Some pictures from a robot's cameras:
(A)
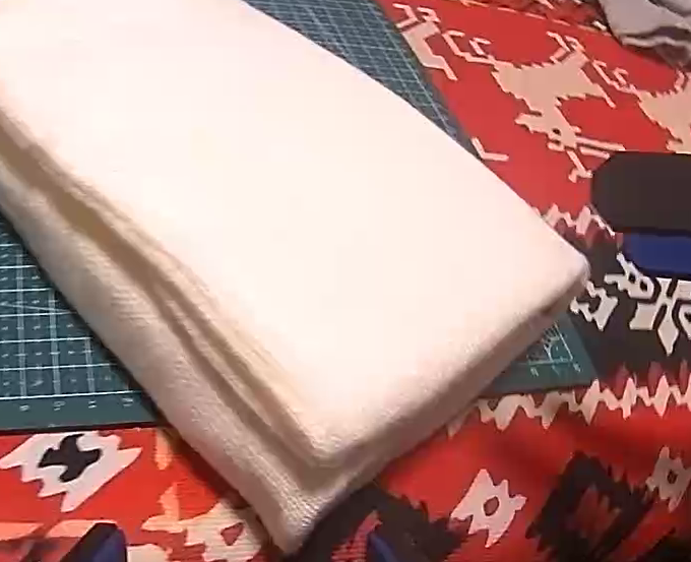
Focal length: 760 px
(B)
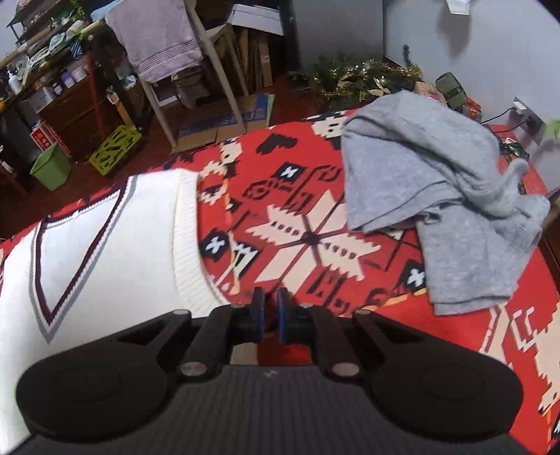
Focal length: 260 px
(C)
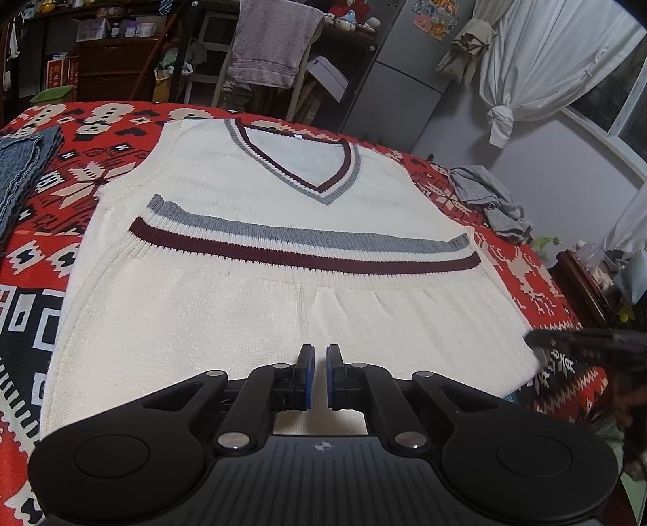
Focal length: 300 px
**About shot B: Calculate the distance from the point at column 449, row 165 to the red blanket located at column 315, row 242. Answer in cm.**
12.1 centimeters.

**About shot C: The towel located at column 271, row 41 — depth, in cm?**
82.9 centimeters.

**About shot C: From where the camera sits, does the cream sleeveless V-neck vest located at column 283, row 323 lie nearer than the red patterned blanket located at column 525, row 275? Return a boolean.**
True

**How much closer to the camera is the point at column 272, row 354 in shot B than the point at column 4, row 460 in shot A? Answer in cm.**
3.7 centimeters.

